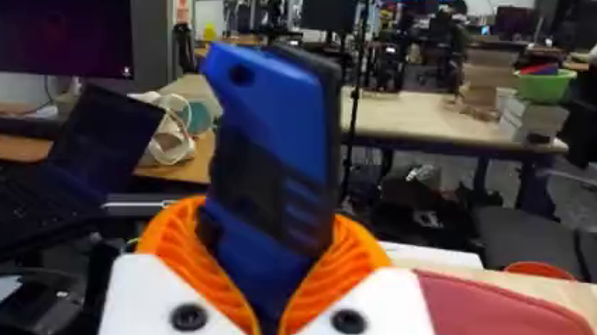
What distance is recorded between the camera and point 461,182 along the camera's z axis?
9.979 ft

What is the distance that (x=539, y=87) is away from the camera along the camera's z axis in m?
2.108

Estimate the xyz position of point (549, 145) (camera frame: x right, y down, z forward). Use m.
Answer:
(0.958, -0.083, 2.061)

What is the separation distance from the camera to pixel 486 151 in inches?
81.62

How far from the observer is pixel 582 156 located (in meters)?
4.102

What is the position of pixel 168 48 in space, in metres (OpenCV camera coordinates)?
(-0.734, -0.670, 2.858)

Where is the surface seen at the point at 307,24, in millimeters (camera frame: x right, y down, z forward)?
(75, -1294, 4703)

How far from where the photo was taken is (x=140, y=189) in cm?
134.2

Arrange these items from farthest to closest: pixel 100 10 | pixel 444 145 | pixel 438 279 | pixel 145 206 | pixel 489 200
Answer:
pixel 489 200 → pixel 444 145 → pixel 100 10 → pixel 438 279 → pixel 145 206

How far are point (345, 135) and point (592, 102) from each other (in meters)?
3.243

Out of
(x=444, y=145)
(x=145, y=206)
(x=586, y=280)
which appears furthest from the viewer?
(x=444, y=145)

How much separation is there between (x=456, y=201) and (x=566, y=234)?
3.244 ft

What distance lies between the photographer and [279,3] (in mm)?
4142

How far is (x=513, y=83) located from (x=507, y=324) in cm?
199.9

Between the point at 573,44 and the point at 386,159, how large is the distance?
9.610ft

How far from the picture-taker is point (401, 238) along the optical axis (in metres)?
2.548

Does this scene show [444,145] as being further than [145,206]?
Yes

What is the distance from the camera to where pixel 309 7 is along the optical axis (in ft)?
15.464

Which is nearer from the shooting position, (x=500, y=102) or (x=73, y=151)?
(x=73, y=151)

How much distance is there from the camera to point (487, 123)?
2341 millimetres

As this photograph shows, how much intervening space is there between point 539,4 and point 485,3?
1.998 ft

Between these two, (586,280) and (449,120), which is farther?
(449,120)

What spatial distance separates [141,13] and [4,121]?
1388mm
